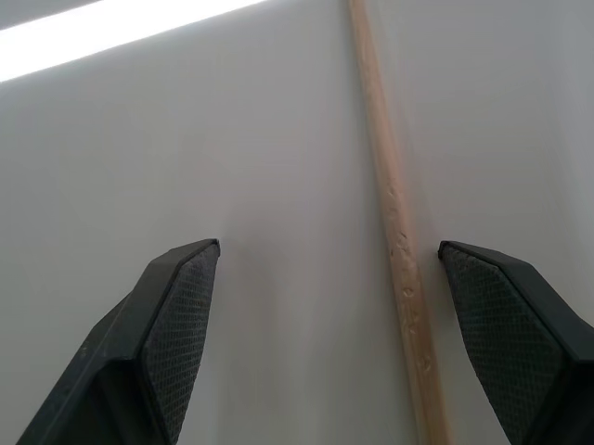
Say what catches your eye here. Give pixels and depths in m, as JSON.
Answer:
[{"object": "chopstick", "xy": [394, 231], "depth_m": 0.109}]

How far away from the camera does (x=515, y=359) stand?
0.068m

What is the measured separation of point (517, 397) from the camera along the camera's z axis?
0.220 feet

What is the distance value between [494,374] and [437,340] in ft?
0.084

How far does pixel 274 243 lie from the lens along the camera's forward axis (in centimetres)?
11.5

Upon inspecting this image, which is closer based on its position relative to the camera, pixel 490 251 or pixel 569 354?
pixel 569 354

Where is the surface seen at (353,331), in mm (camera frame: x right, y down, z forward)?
(15, 31, 104)

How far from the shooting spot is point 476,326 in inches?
3.24

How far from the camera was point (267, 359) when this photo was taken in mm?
105

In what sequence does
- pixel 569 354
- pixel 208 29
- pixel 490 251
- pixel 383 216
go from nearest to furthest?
pixel 569 354 → pixel 490 251 → pixel 383 216 → pixel 208 29

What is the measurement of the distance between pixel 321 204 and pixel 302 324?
3.7cm

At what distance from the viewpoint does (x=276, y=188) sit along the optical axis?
0.121 meters

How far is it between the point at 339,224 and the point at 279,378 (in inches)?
1.89

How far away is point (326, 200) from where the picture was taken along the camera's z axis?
117 mm

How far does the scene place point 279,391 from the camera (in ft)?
0.334

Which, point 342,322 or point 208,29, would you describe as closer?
point 342,322

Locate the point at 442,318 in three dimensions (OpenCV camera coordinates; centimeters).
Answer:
(4.0, 2.7, 10.2)

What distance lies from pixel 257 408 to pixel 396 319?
46 millimetres
